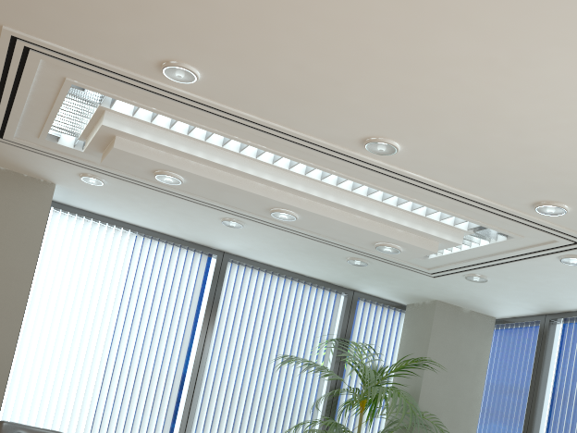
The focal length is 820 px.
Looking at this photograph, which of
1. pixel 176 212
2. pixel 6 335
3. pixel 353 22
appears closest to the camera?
pixel 353 22

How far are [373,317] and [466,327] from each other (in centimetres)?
107

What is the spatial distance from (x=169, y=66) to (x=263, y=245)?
372 cm

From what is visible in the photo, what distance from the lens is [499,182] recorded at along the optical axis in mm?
5452

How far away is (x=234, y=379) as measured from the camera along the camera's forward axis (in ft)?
28.5

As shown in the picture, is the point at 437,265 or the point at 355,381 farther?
the point at 355,381

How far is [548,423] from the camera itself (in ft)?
27.2

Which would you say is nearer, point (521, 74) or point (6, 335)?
point (521, 74)

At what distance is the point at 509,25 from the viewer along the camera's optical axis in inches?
147

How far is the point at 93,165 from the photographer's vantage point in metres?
6.70

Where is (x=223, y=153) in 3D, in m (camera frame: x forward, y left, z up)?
(5.85, 0.46, 0.44)

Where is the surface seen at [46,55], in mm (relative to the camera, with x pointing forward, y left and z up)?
(4871, 1419, 939)

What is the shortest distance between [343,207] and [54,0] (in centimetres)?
274

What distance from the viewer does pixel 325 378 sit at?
9.13 metres

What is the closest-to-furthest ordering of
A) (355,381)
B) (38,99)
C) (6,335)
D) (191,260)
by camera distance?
(38,99)
(6,335)
(191,260)
(355,381)

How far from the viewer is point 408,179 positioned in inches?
223

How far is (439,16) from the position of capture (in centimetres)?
376

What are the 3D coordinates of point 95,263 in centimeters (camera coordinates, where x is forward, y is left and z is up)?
(829, 198, -47)

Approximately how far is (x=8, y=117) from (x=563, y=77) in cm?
388

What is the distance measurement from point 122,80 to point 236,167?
1.18 m

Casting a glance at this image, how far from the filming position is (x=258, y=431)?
8678 millimetres

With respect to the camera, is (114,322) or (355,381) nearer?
(114,322)

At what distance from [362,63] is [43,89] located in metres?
2.26
